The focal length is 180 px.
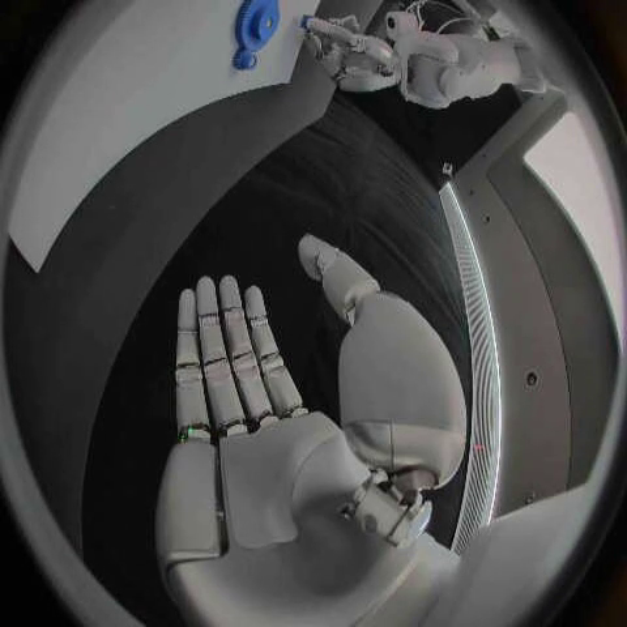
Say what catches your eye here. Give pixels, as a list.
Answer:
- gear [256, 21]

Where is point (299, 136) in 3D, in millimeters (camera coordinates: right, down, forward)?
(-56, -892, 903)

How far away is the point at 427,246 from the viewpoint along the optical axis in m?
1.14

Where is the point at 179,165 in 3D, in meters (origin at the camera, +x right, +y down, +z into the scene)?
(-0.142, -0.130, 0.136)

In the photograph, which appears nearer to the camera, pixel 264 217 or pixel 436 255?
pixel 264 217

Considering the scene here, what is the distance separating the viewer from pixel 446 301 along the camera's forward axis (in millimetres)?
1023

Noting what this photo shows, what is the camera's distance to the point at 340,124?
1.24 meters

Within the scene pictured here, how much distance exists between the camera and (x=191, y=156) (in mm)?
145

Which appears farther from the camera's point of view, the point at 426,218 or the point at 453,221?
the point at 453,221

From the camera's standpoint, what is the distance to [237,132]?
0.20 m

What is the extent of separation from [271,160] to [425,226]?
1287mm

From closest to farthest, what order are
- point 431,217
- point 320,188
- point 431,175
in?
point 320,188 → point 431,217 → point 431,175

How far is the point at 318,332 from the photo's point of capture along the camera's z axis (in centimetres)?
56.9

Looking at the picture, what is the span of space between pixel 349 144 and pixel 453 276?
128.3 cm

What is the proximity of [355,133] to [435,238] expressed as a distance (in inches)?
42.10

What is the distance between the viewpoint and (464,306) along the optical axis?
1.20 meters

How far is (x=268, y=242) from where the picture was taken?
1.961 ft

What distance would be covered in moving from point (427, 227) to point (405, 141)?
151.8cm
